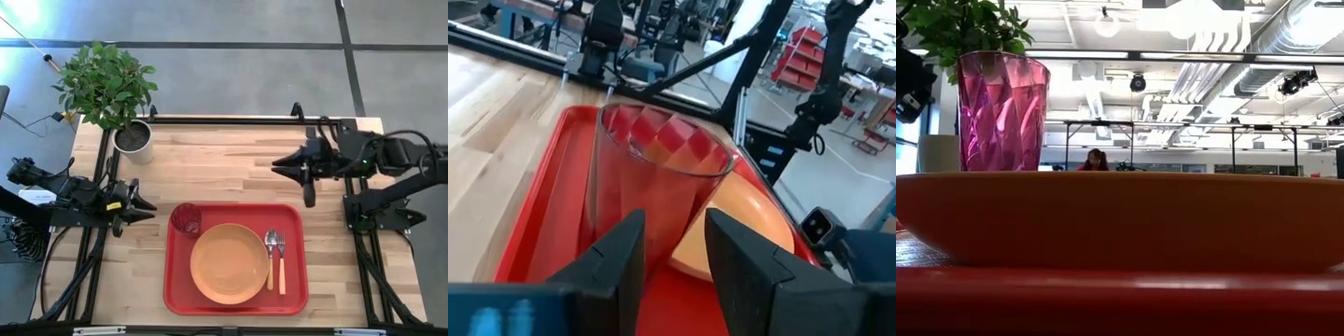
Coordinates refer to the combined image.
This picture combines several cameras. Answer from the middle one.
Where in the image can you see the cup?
(654, 177)

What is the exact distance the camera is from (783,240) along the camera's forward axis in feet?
1.24

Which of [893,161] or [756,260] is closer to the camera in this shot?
[756,260]

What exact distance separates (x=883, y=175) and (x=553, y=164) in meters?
4.58

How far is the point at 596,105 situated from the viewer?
629mm

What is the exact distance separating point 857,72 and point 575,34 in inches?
180.92

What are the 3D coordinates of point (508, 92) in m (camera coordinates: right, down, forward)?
(-0.298, -0.137, 0.529)

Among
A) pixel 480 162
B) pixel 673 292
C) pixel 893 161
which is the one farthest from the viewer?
pixel 893 161

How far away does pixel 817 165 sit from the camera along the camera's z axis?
3.55 metres

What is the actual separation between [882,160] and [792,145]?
182.68 inches

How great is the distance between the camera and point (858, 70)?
15.767ft

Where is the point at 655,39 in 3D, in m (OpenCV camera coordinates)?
(-0.112, -0.844, 1.990)

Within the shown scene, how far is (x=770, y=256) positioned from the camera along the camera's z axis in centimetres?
7.1

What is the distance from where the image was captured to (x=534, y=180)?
0.32 meters

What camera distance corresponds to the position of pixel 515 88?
0.56 m

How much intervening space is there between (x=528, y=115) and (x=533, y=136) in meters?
0.07

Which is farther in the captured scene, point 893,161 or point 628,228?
point 893,161

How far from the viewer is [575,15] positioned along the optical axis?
5.429 feet
